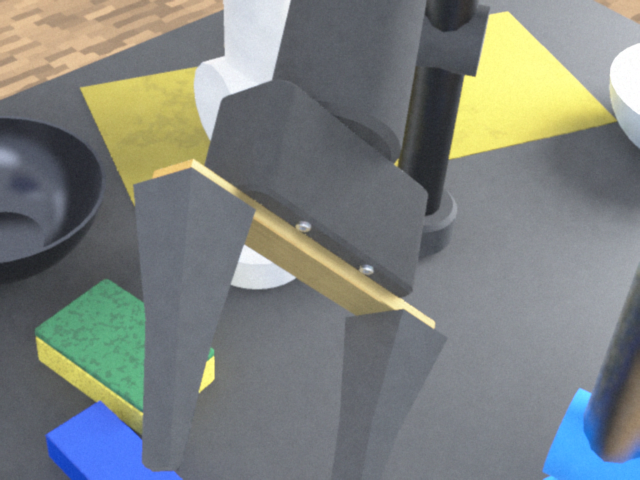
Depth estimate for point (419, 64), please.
800 millimeters
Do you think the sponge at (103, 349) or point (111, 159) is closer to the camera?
the sponge at (103, 349)
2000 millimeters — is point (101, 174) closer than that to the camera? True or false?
true
